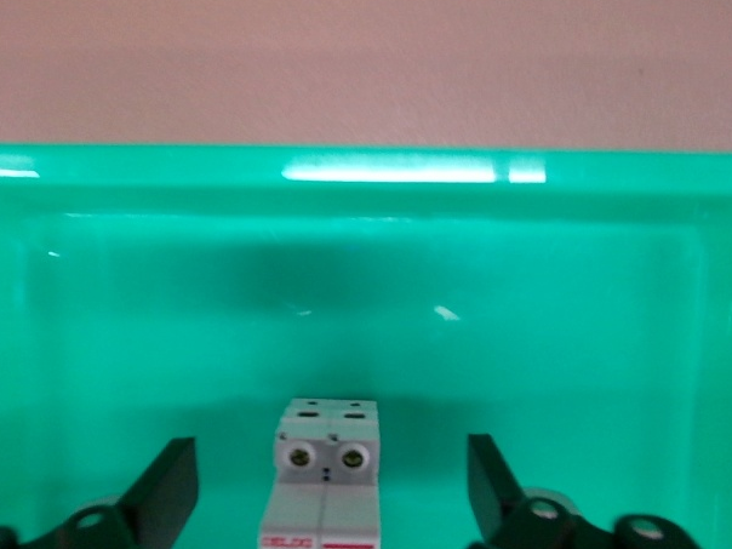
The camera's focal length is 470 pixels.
[INFO] shallower of the tray floor near [554, 333] and the circuit breaker near [325, 492]: The circuit breaker
[INFO] pixel [176, 196] depth from viewpoint: 0.179 m
[INFO] camera-nearest of pixel [102, 537] and pixel [410, 331]: Pixel [102, 537]
[INFO] lens-to-pixel [298, 34] distance: 0.188 m
